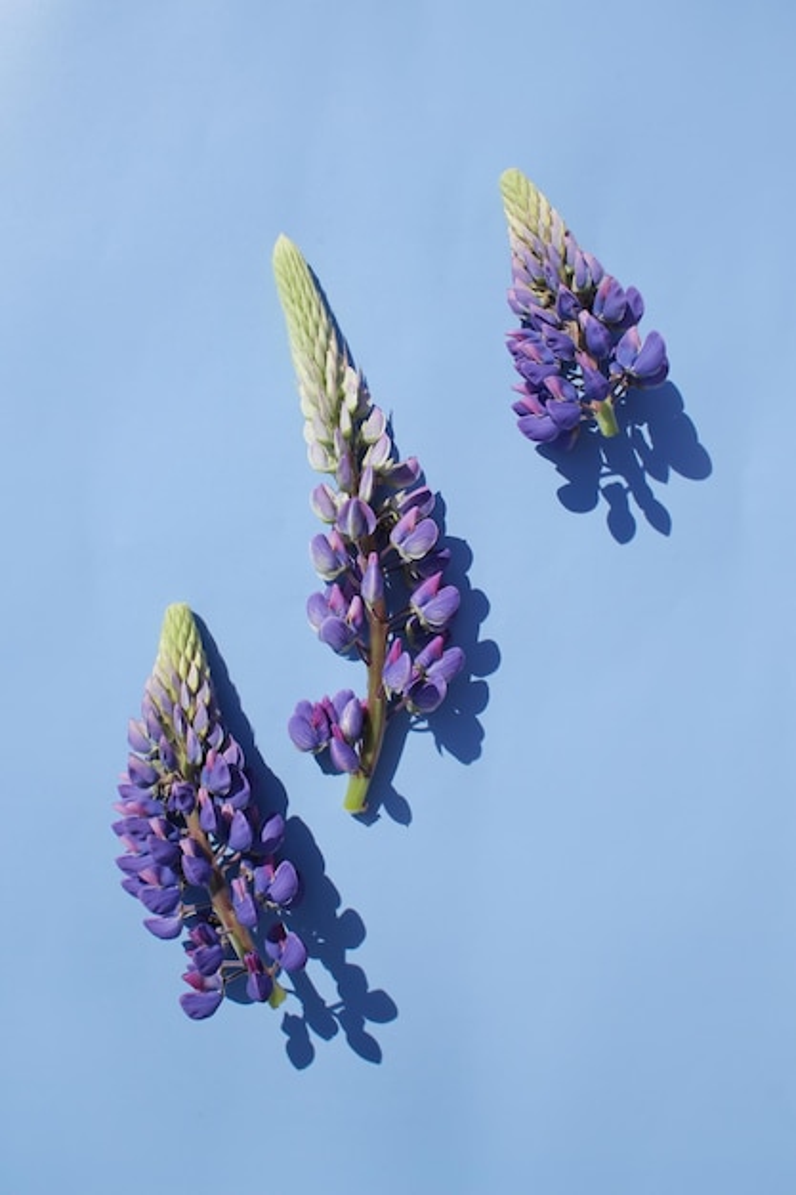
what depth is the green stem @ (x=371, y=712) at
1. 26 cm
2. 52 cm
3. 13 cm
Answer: 2
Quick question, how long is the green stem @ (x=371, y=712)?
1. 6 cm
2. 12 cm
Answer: 1
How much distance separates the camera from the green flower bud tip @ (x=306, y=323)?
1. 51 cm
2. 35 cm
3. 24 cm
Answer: 1
